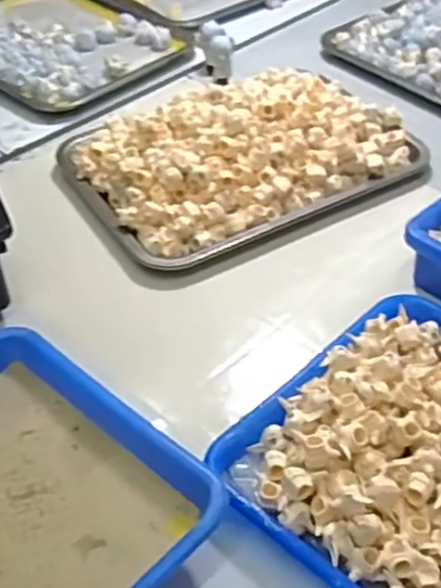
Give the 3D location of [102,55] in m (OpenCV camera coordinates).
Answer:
(-0.154, -0.312, 0.939)

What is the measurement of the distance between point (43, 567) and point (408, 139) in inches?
22.70

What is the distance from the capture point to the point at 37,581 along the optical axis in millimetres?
408

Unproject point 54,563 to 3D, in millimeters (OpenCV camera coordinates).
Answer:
(-103, 167, 416)

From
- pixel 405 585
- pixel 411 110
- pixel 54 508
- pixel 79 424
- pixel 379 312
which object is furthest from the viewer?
pixel 411 110

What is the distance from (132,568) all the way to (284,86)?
0.54 m

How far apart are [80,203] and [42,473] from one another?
12.99 inches

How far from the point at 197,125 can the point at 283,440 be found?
14.49 inches

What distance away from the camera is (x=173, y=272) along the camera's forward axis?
0.64 metres

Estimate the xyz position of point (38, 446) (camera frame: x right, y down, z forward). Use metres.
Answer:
(-0.128, 0.108, 0.479)

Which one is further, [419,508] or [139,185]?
[139,185]

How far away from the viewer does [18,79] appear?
882 mm

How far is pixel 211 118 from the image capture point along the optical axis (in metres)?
0.71

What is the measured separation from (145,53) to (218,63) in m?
0.13

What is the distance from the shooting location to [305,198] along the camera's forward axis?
0.69m

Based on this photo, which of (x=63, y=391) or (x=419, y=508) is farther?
(x=63, y=391)

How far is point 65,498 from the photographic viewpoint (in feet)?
1.47

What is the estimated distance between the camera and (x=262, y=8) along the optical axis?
1055 mm

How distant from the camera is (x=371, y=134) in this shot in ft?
2.44

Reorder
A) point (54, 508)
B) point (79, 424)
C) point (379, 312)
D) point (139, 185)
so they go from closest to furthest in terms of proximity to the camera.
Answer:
point (54, 508) → point (79, 424) → point (379, 312) → point (139, 185)

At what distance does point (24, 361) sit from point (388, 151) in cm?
43.2

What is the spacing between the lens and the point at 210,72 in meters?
0.91

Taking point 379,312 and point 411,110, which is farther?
point 411,110
